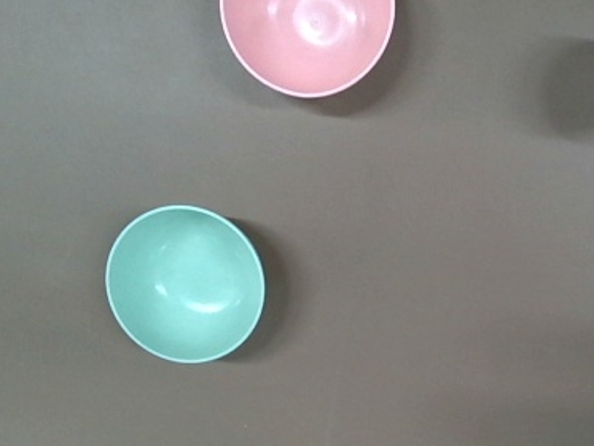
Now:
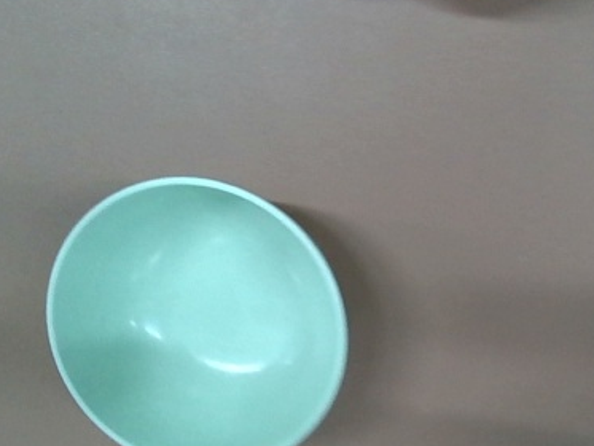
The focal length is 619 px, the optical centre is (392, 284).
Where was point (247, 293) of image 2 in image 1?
[213, 268]
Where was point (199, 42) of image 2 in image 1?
[184, 131]
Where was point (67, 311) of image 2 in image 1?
[116, 277]
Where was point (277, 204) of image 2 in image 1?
[230, 219]
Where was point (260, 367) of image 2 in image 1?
[222, 309]
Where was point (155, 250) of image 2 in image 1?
[162, 245]
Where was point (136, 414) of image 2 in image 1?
[153, 334]
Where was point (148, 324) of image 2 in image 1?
[158, 286]
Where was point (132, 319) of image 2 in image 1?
[149, 283]
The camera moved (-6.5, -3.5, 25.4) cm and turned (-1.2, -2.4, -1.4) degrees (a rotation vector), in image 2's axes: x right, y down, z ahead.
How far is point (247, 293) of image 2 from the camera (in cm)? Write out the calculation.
In image 1: (213, 268)
Lens distortion: small
Without the rotation = (213, 268) rotated by (1.2, 2.4, 1.4) degrees = (241, 251)
Disparity in y = 251 − 293 = -42 px
Pixels from centre = 251 − 284 = -33 px
Depth = (focal length × move down − pixels from centre × move ahead) / disparity = (619 × (-3.5) − (-33) × 25.4) / (-42) = (-2166.5 − (-838.2)) / (-42) = -1328.3 / (-42) = 31.6 cm
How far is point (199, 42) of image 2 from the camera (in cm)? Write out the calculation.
In image 1: (184, 131)
Lens distortion: small
Without the rotation = (184, 131) rotated by (1.2, 2.4, 1.4) degrees = (215, 115)
Disparity in y = 115 − 42 = 73 px
Pixels from centre = 115 − 284 = -169 px
Depth = (focal length × move down − pixels from centre × move ahead) / disparity = (619 × (-3.5) − (-169) × 25.4) / 73 = (-2166.5 − (-4292.6)) / 73 = 2126.1 / 73 = 29.1 cm
